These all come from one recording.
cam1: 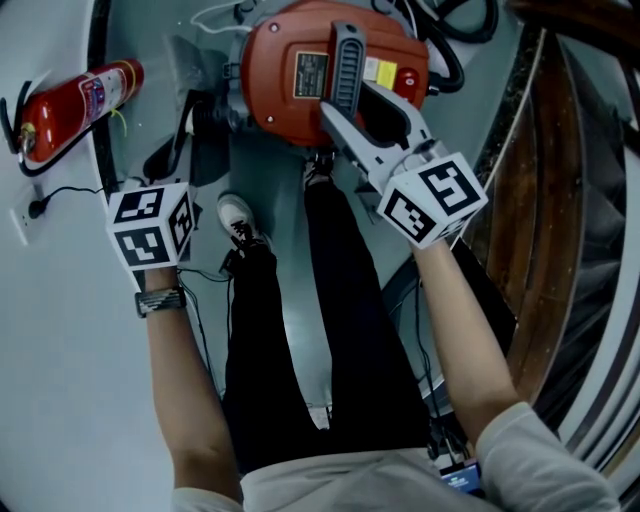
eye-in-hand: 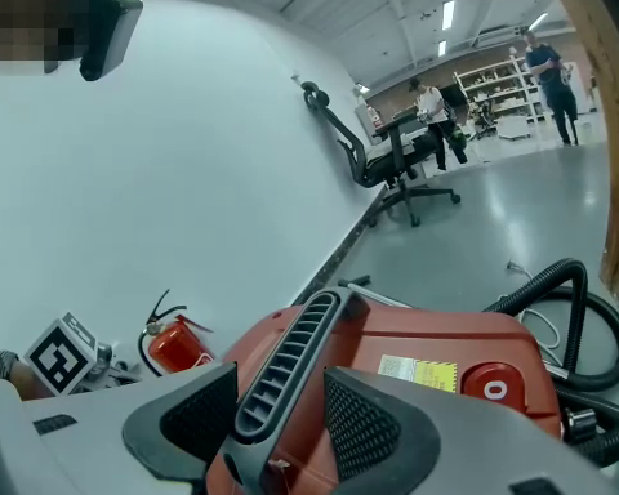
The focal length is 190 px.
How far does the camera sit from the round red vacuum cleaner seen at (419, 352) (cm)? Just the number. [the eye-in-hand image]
10.9
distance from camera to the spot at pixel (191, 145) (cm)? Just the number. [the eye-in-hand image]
62.1
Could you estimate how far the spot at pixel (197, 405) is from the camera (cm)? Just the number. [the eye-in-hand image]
5.8
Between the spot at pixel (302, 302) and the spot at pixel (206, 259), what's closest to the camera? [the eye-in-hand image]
spot at pixel (206, 259)
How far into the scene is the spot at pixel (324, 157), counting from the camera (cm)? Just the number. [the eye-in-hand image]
131.3
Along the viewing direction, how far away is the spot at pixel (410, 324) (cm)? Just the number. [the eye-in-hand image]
12.8
